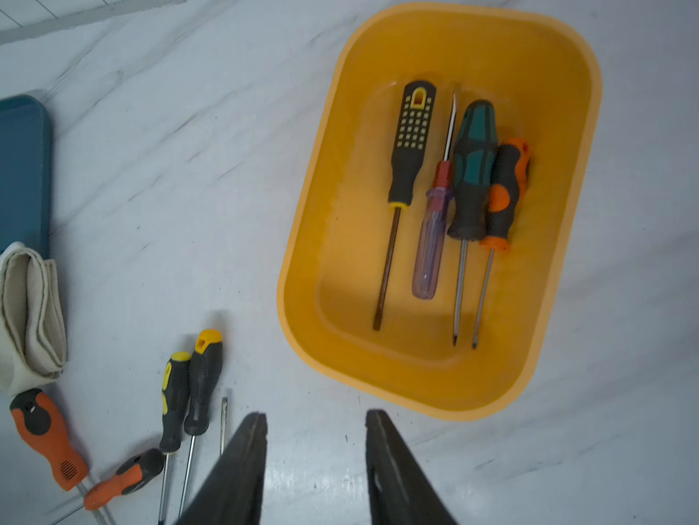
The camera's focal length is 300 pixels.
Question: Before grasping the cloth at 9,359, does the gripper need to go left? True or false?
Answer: True

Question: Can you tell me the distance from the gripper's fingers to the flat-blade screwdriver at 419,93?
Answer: Distance from the claw tips to the flat-blade screwdriver at 419,93 is estimated at 22.9cm.

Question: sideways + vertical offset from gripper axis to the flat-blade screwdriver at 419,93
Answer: Aligning the claw with the flat-blade screwdriver at 419,93 in the gripper frame takes 7.6cm to the right and 8.8cm up.

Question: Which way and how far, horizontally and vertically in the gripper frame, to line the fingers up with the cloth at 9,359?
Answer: To line the gripper up with the cloth at 9,359 in its own frame, it should move 31.1cm to the left and 13.4cm down.

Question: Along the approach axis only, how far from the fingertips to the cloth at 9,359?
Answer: The gripper's remaining advance to be level with the cloth at 9,359 is 16.2cm.

